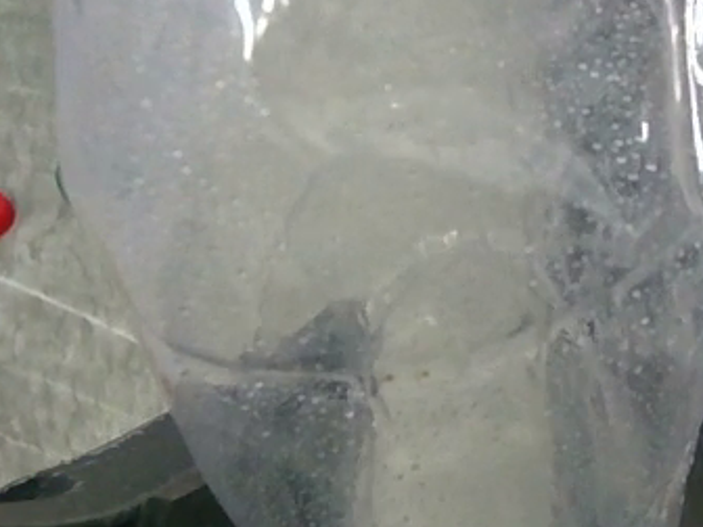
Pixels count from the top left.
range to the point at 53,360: 54 centimetres
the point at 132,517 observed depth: 7 centimetres
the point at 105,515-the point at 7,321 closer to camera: The point at 105,515
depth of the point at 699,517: 9 centimetres
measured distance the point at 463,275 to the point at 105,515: 3 centimetres
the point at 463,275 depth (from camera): 6 centimetres
